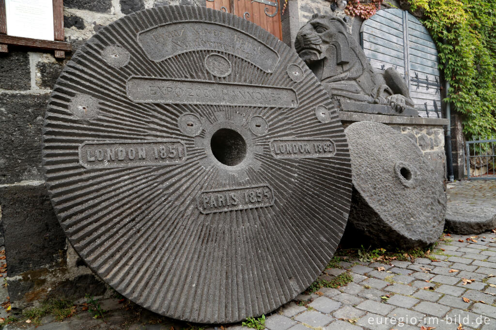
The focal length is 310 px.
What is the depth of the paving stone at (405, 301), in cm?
180.9
